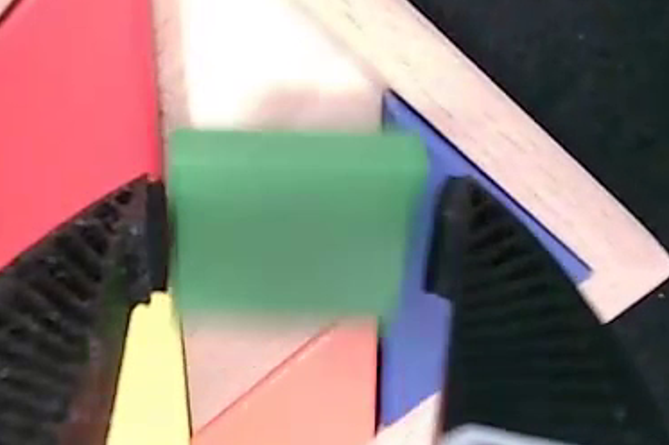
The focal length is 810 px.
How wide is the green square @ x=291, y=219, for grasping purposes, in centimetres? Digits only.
3.8
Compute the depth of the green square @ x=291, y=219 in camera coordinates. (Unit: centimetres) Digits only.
12.9
